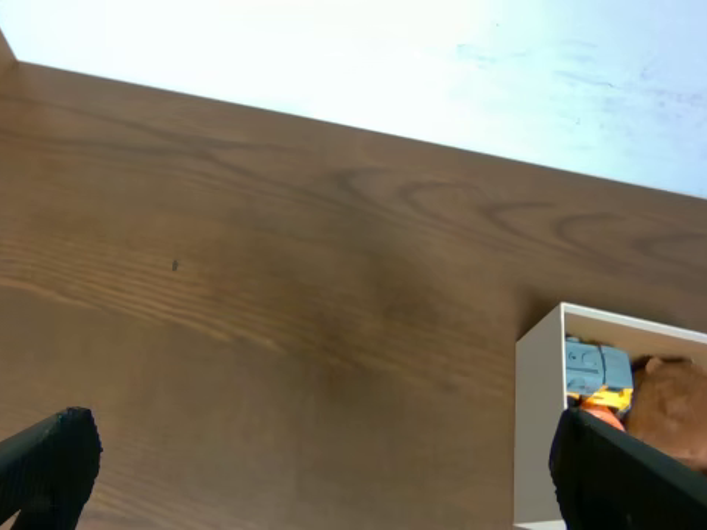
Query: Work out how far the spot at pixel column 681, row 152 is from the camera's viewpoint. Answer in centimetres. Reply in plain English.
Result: The range from the camera to the spot at pixel column 681, row 152 is 63.4 cm.
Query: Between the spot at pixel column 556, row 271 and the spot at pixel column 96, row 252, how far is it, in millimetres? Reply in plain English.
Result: The spot at pixel column 556, row 271 lies at a distance from the spot at pixel column 96, row 252 of about 547 mm.
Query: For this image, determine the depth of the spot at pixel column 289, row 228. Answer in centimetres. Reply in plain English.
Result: The depth of the spot at pixel column 289, row 228 is 58.1 cm.
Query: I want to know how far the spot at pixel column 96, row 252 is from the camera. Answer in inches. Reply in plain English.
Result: The spot at pixel column 96, row 252 sits 20.9 in from the camera.
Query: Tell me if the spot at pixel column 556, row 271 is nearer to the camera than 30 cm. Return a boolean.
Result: False
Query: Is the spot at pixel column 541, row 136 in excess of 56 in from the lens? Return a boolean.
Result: False
